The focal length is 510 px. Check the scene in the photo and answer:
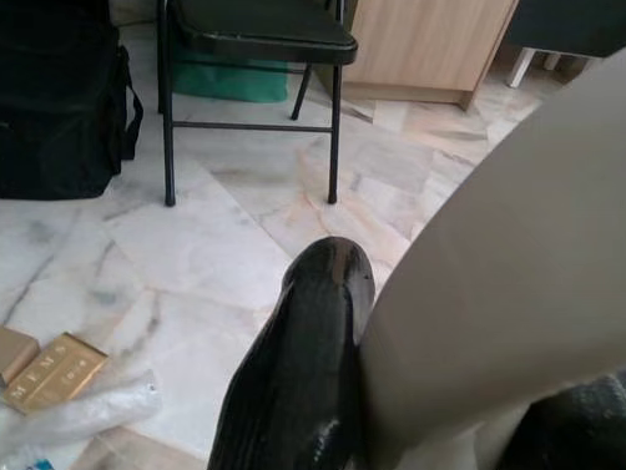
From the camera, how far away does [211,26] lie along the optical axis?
3.066 ft

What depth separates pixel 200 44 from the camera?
928mm

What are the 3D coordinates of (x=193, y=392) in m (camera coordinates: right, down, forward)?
(-0.199, 0.263, 0.827)

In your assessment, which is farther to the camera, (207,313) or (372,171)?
(372,171)

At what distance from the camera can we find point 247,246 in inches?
43.03

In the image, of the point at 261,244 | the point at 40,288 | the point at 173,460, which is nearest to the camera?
the point at 173,460

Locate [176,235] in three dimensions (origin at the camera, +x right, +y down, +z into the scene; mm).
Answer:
(-291, 1, 1073)

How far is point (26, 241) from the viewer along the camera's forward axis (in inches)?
38.56

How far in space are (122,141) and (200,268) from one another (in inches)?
15.06

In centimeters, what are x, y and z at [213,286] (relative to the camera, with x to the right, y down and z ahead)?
(-19.7, 10.3, 99.3)

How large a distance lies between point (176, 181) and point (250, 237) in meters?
0.243

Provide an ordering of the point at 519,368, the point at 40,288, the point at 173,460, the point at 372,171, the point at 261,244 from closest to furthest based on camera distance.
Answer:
the point at 519,368 < the point at 173,460 < the point at 40,288 < the point at 261,244 < the point at 372,171

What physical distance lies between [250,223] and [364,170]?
416mm

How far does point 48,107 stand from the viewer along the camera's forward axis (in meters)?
0.921

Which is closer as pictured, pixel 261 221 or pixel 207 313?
pixel 207 313

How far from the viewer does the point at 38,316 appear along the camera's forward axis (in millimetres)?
873

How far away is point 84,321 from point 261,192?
20.30 inches

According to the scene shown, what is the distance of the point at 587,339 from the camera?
5.4cm

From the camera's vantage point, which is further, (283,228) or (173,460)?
(283,228)

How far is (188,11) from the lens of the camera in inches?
38.20

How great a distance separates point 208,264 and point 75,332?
277 millimetres

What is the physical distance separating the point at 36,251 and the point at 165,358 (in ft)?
1.133

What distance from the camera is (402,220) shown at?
1274 millimetres
